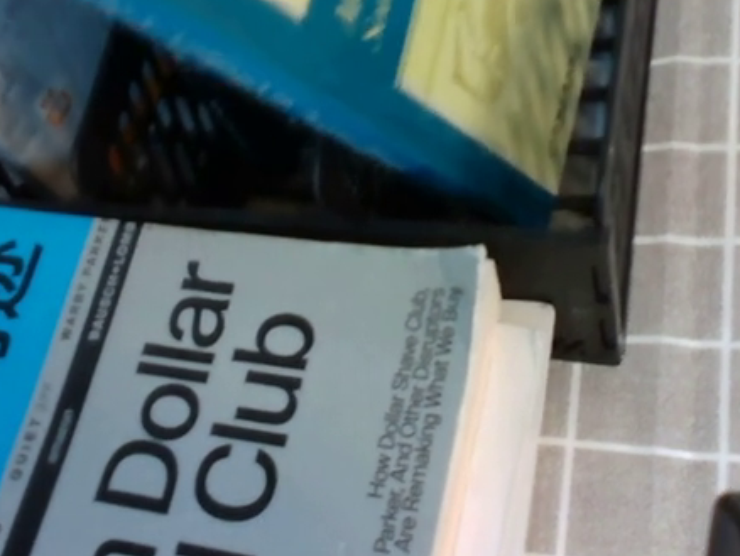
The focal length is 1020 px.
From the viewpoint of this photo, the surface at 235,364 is 28.1 cm away.
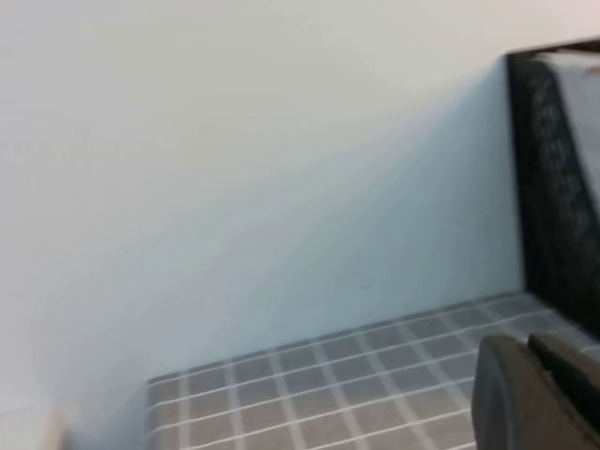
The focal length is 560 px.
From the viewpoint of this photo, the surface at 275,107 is 57.9 cm away.
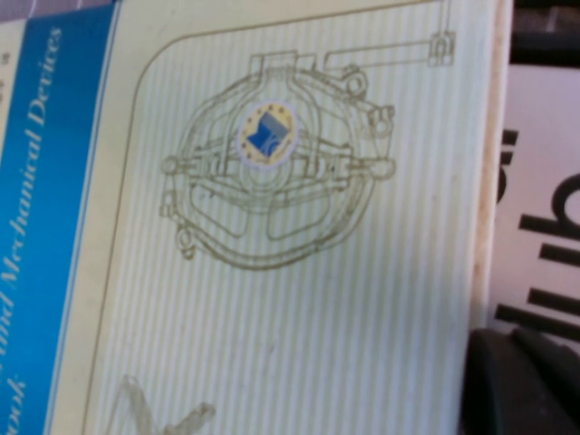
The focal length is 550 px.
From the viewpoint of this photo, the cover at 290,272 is 12.5 cm away.
